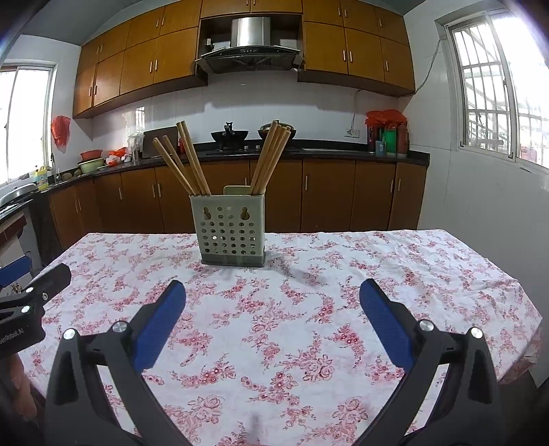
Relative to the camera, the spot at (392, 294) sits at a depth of 12 in.
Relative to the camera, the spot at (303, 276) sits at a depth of 15 in.
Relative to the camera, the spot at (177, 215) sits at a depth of 62 in.
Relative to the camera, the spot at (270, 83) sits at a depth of 67 in.
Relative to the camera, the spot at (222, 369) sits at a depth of 8 in.
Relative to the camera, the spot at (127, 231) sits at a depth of 63 in.
